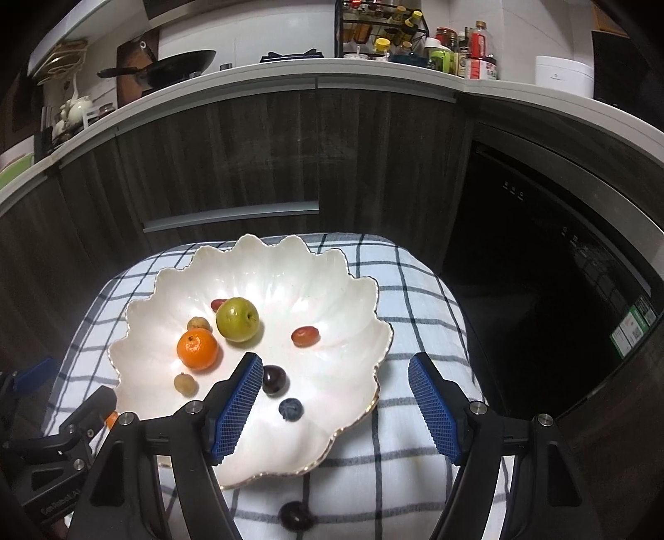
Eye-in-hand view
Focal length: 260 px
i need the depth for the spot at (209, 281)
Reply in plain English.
From where the picture was taken, the spot at (209, 281) is about 30.3 centimeters away.
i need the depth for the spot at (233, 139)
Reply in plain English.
From where the picture was taken, the spot at (233, 139) is about 52.6 centimeters away.
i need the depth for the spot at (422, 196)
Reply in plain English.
From where the picture was taken, the spot at (422, 196) is about 67.5 centimeters away.
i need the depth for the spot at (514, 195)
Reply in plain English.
From where the picture was taken, the spot at (514, 195) is about 41.1 centimeters away.
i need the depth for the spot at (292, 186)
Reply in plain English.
From where the picture was taken, the spot at (292, 186) is about 63.4 centimeters away.
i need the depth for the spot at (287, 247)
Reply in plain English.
From where the picture was taken, the spot at (287, 247) is about 31.2 centimeters away.
